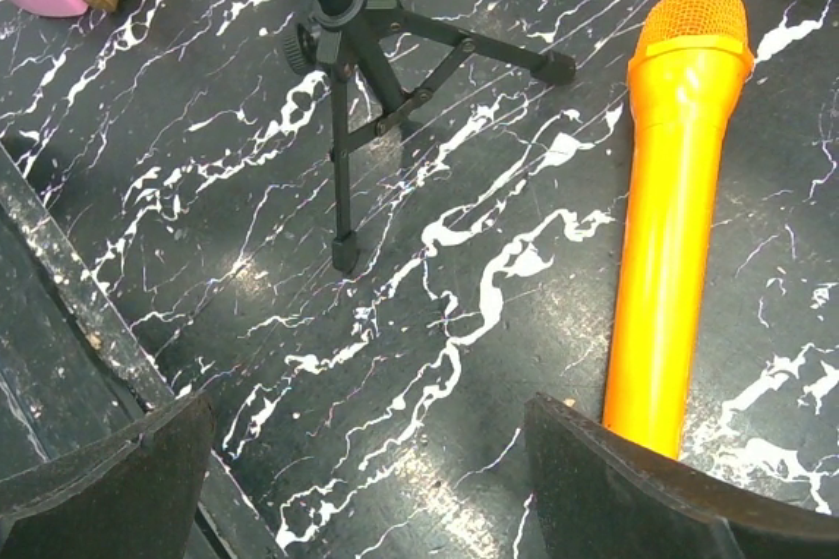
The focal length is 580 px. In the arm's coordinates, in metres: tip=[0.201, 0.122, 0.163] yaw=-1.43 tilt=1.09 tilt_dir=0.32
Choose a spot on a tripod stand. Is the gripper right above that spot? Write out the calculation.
Tripod stand: at (356, 16)
Going straight down, the gripper lands at: (464, 427)
Error right in the picture ≈ -0.022 m
Error up in the picture ≈ 0.162 m
Picture right, in the arm's axes = (cos(yaw), sin(yaw)) = (cos(-1.43), sin(-1.43)) = (0.140, -0.990)
Picture up, in the arm's axes = (-sin(yaw), cos(yaw)) = (0.990, 0.140)
Move = error right · picture right + error up · picture up = -0.022 · (0.140, -0.990) + 0.162 · (0.990, 0.140) = (0.157, 0.044) m
Goal = tip + move = (0.201, 0.122) + (0.157, 0.044) = (0.358, 0.166) m
Distance to move = √(0.157² + 0.044²) = 0.163 m
Lined up (within 0.02 m)? 0.163 ≥ 0.02, so no
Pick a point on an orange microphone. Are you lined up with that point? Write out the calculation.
Orange microphone: at (690, 65)
Going straight down, the gripper lands at: (464, 427)
Error right in the picture ≈ 0.108 m
Error up in the picture ≈ 0.146 m
Picture right, in the arm's axes = (cos(yaw), sin(yaw)) = (cos(-1.43), sin(-1.43)) = (0.140, -0.990)
Picture up, in the arm's axes = (-sin(yaw), cos(yaw)) = (0.990, 0.140)
Move = error right · picture right + error up · picture up = 0.108 · (0.140, -0.990) + 0.146 · (0.990, 0.140) = (0.160, -0.086) m
Goal = tip + move = (0.201, 0.122) + (0.160, -0.086) = (0.361, 0.036) m
Distance to move = √(0.160² + (-0.086)²) = 0.182 m
Lined up (within 0.02 m)? 0.182 ≥ 0.02, so no
